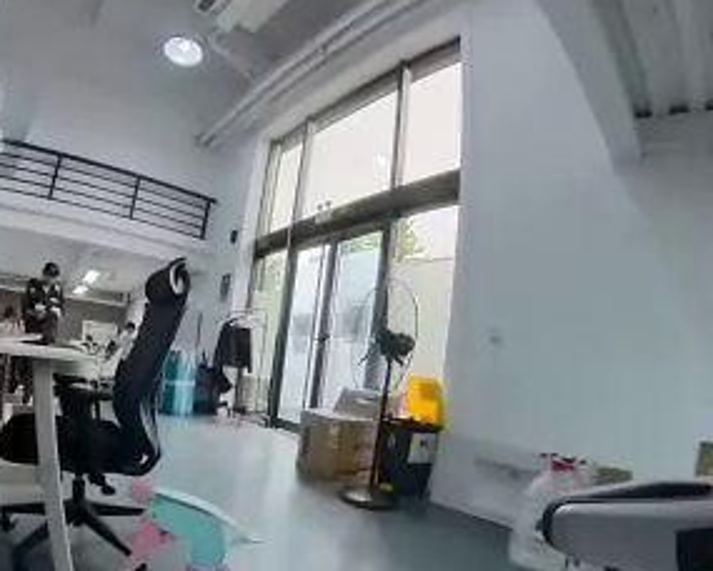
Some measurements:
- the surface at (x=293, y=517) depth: 1.69m
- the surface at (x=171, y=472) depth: 2.05m
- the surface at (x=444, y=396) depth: 2.71m
